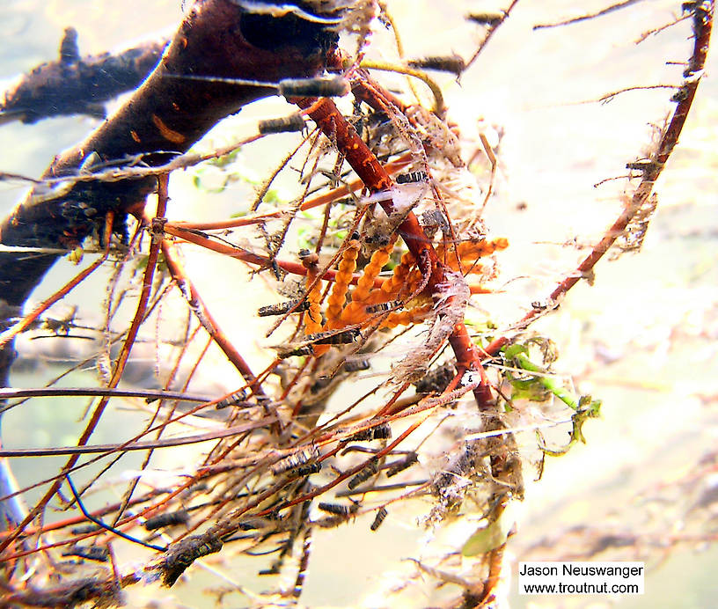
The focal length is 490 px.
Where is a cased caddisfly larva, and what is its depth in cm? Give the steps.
Position in the image: (314, 87)
Edges: (277, 87), (350, 86)
Size in the image = sqrt((350 - 277)**2 + (87 - 86)**2) = 73 px
True size ~ 1.2 cm
Distance from the camera = focal length * true size / size in the image = 490 * 1.2 / 73 = 8.1 cm
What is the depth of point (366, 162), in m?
0.100
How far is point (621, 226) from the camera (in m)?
0.118
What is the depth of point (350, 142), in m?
0.098
